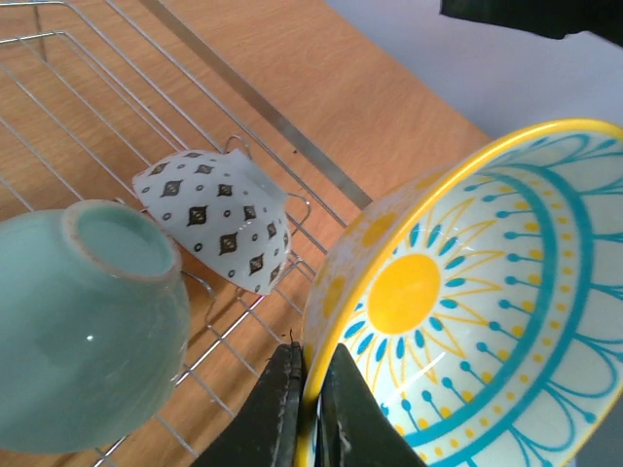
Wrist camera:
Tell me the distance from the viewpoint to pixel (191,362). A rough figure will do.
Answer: approximately 269 mm
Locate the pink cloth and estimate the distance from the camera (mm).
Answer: not in this picture
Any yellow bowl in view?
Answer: yes
